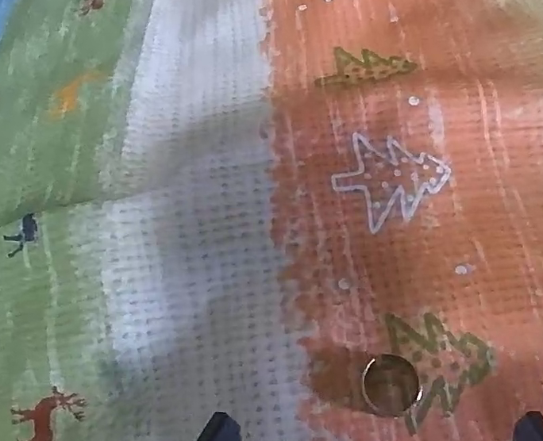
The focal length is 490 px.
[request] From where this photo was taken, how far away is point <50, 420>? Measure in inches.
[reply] About 6.2 inches.
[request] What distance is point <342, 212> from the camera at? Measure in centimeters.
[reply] About 16.8 centimeters.
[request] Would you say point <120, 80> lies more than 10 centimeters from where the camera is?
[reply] Yes.
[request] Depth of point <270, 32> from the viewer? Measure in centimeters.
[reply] About 22.1 centimeters.
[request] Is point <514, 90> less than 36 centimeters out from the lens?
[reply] Yes.
